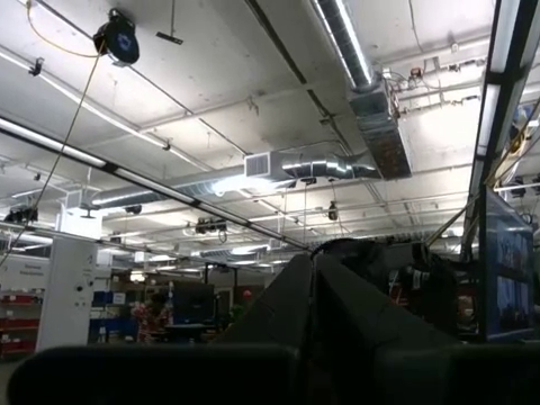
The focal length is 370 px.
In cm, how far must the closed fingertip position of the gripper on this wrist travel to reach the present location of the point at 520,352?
7.6

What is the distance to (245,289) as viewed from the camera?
4540 mm

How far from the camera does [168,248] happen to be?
4.716 meters

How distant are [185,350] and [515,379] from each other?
32 millimetres

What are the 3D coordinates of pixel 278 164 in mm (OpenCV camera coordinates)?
(75, -331, 3219)

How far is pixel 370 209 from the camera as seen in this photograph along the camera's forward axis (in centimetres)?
451.2

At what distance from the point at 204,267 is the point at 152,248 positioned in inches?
27.88

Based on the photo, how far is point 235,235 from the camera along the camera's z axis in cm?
479.0

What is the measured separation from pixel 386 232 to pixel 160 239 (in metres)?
2.940

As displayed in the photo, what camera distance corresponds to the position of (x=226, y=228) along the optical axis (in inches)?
185.51

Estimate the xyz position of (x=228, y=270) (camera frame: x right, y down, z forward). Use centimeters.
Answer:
(-51.4, 85.3, 457.3)

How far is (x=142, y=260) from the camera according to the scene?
463.2 cm

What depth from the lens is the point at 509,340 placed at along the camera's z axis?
36.29 inches

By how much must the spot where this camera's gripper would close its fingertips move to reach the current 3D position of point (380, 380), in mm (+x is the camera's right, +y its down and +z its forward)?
(4, 7, -54)

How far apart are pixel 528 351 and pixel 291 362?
0.023 m

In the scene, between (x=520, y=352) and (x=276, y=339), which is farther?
(x=276, y=339)

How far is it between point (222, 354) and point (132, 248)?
491.2cm

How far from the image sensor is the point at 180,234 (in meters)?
4.755

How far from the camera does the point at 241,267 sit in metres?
4.616

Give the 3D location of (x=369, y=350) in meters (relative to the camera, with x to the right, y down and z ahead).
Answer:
(0.016, 0.024, 0.059)

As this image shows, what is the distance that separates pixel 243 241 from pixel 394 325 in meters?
4.792

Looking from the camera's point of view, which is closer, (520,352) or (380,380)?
(520,352)
